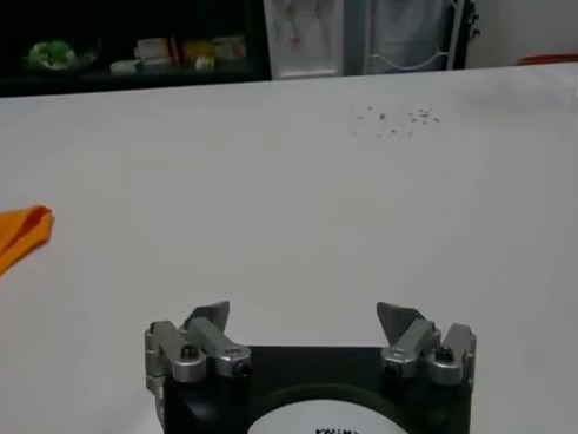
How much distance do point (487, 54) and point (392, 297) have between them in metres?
1.948

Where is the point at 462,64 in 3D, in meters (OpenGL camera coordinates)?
(0.786, 0.692, -1.750)

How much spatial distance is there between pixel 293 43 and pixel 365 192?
52.41 inches

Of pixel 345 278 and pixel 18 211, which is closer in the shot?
pixel 345 278

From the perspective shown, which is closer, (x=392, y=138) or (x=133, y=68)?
(x=392, y=138)

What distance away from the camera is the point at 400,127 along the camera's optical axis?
49.7 cm

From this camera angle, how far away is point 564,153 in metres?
0.421

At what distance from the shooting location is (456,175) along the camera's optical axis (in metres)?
0.408

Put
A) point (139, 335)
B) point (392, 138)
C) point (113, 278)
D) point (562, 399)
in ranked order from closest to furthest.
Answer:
point (562, 399) < point (139, 335) < point (113, 278) < point (392, 138)

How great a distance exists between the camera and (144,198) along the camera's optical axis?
0.426m

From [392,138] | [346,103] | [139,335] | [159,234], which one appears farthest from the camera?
[346,103]

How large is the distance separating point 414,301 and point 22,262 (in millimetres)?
357

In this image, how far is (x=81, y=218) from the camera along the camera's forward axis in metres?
0.407

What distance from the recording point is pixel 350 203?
0.388 metres

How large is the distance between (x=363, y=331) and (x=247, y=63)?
1693 millimetres

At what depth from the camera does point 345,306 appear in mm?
293

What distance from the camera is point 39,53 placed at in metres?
1.764

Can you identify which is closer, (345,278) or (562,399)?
(562,399)

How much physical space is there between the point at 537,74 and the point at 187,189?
54.5cm

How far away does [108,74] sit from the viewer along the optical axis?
70.59 inches

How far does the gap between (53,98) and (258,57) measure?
1241mm

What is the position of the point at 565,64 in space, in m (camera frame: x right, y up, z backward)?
(0.434, 0.239, -0.604)

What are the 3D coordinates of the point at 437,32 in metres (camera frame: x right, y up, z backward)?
(0.688, 0.855, -1.789)
